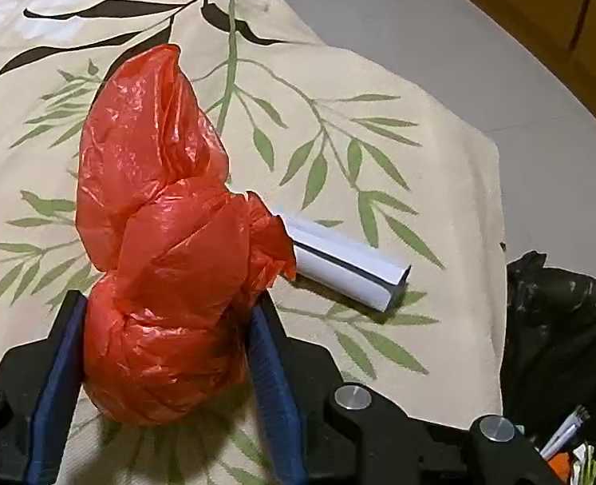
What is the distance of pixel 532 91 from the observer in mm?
1256

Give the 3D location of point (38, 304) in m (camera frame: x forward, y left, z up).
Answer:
(0.147, 0.085, -0.023)

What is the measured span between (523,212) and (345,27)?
0.79 meters

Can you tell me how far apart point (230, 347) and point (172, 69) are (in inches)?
2.78

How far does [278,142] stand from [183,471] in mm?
130

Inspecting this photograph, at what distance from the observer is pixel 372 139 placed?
0.20 metres

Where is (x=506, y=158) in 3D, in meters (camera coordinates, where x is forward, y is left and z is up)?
(1.087, -0.503, 0.178)

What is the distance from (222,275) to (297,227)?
5.7cm

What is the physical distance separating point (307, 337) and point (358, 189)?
0.201 ft

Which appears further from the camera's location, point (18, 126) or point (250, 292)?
point (18, 126)

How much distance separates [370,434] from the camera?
75 millimetres

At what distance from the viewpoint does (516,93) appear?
1247mm

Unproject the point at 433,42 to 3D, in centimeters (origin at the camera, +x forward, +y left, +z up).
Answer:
(137.6, -43.8, 57.7)

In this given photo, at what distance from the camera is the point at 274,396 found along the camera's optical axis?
88mm

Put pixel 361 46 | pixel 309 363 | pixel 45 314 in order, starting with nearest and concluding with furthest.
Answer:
pixel 309 363 → pixel 45 314 → pixel 361 46

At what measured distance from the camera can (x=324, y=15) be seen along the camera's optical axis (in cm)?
144.0

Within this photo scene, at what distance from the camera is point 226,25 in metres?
0.28

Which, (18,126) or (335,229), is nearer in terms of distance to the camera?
(335,229)

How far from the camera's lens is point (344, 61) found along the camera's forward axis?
24.0cm

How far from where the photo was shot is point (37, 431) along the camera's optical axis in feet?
0.22

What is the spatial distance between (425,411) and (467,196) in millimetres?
93

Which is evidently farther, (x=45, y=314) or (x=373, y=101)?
(x=373, y=101)

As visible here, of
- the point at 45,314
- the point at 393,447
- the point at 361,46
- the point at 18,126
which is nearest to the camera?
the point at 393,447
